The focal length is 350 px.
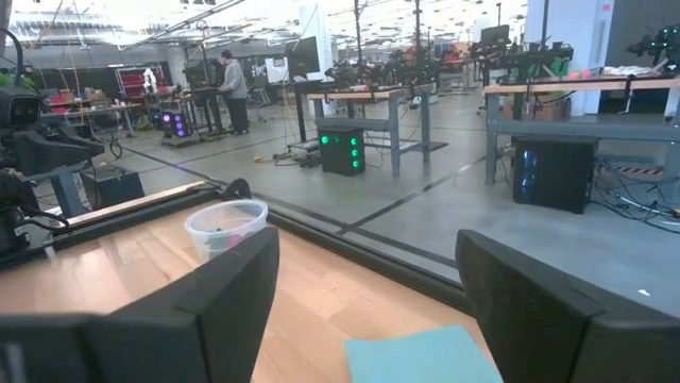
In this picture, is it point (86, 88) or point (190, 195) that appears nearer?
point (190, 195)

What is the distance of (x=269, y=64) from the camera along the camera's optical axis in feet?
16.178

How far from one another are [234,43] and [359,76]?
7.588ft

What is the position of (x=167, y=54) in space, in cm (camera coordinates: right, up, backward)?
(-232.3, 182.7, -468.1)

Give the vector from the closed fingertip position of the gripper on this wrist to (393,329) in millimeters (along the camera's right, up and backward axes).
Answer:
(44, -118, -229)

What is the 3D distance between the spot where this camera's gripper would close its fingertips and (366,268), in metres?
0.346

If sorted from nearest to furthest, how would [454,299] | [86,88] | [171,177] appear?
[454,299], [171,177], [86,88]

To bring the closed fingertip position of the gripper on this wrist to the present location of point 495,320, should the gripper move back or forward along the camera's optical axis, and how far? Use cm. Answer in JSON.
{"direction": "back", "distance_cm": 2.3}

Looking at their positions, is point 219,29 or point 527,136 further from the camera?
point 219,29

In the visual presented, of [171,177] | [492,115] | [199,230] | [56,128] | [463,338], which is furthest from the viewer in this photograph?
[171,177]

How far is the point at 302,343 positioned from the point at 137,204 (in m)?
0.586

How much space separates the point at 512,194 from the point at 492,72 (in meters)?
1.544

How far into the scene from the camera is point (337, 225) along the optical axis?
8.224ft

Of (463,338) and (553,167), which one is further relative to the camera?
(553,167)

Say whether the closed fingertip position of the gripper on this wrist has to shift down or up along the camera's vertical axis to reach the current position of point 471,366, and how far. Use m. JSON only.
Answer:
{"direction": "down", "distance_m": 0.124}

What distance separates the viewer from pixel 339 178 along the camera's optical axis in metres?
3.466

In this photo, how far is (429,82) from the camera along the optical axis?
3496mm

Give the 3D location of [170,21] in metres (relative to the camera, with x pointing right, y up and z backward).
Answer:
(-2.235, 2.231, -4.583)

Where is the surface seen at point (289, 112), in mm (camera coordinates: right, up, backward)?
(-696, 1104, -4974)

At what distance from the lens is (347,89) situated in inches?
134.04

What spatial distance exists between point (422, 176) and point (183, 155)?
3156 millimetres

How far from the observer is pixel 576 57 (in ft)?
10.375

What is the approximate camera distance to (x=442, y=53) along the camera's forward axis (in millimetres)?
4400

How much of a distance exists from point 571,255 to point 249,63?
452.7cm

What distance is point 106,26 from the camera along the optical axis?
433.2 centimetres

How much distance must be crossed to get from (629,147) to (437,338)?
3215mm

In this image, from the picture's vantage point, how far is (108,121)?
457.6cm
